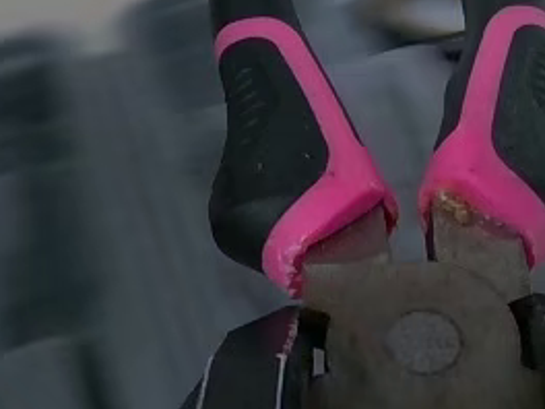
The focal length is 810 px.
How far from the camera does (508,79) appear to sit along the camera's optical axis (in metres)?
0.104

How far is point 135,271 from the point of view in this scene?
0.613 feet

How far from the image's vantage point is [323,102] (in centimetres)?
10.3

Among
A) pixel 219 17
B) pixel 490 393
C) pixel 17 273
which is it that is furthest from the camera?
pixel 17 273

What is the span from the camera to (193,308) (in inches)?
7.06

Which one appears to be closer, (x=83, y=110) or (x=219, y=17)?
(x=219, y=17)

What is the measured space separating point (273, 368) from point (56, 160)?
0.150m

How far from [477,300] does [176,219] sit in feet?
0.394

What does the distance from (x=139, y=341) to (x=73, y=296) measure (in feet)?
0.080

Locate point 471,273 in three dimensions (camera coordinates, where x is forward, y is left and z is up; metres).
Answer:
(0.090, -0.022, -0.008)

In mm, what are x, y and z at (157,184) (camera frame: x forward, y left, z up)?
(205, 28, 5)

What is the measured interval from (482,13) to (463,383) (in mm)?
59

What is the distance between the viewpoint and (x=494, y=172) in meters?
0.095

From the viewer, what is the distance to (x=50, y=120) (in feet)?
0.720

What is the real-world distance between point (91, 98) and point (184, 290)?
0.067m

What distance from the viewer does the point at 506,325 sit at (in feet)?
0.277

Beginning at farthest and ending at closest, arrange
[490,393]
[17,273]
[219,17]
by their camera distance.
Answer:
[17,273], [219,17], [490,393]

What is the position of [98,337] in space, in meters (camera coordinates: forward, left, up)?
(0.183, 0.039, -0.030)

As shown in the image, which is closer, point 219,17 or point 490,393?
point 490,393

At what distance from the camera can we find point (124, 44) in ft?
0.773

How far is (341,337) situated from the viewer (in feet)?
0.283
